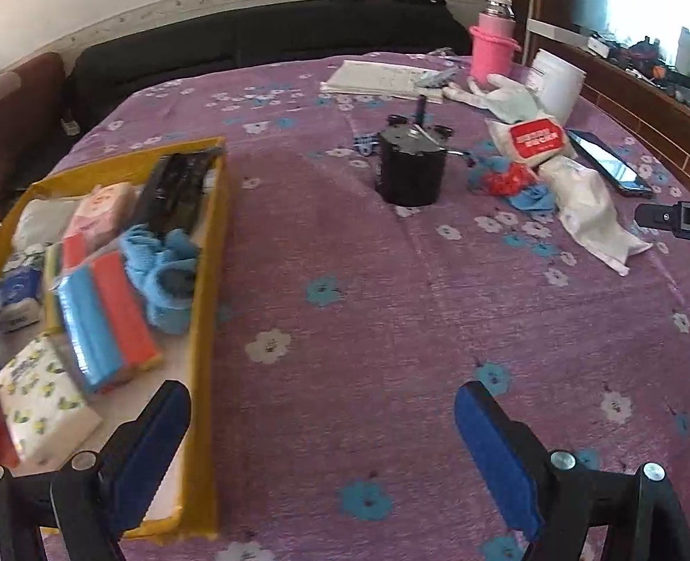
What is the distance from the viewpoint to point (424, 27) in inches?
52.16

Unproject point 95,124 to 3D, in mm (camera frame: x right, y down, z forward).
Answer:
(-1102, -707, 1218)

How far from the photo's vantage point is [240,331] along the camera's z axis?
8.17 inches

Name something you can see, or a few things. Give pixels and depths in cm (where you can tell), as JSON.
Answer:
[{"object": "purple bedspread", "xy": [384, 330], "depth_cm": 21.0}, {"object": "yellow tray", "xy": [208, 301]}]

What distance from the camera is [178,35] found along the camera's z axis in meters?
1.177

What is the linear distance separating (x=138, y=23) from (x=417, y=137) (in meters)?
1.774

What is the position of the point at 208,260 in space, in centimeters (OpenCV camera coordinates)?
(-7.8, -1.2, 19.7)

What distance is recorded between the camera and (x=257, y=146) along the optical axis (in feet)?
1.201

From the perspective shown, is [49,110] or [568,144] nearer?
[568,144]

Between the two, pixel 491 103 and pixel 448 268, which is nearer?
pixel 448 268

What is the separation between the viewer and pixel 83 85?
3.708 ft

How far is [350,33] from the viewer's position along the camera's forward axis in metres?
1.303

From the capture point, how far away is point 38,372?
0.145m

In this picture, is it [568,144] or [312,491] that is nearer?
[312,491]

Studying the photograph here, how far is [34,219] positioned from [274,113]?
1.088 ft

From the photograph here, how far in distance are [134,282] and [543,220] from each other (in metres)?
0.326

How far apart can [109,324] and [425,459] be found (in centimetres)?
18.3

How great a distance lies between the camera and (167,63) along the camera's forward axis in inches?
47.58
